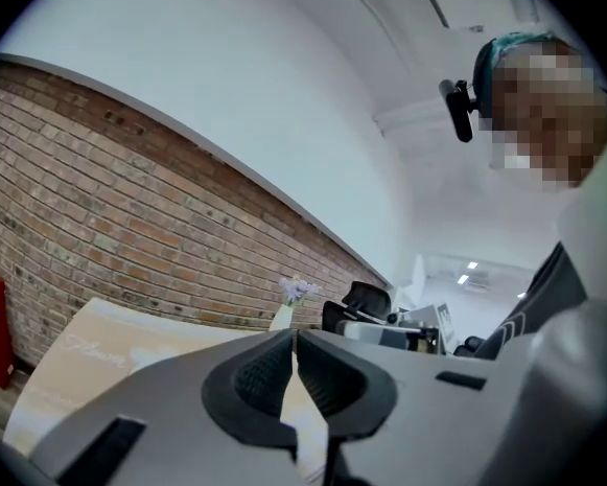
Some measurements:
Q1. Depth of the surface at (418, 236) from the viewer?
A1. 241.4 cm

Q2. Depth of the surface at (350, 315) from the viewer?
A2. 86.5 cm

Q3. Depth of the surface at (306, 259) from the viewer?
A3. 108.9 cm

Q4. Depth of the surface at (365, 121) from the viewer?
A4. 125.7 cm

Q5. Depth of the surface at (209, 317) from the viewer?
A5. 67.2 cm

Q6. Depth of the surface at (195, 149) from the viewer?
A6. 56.8 cm

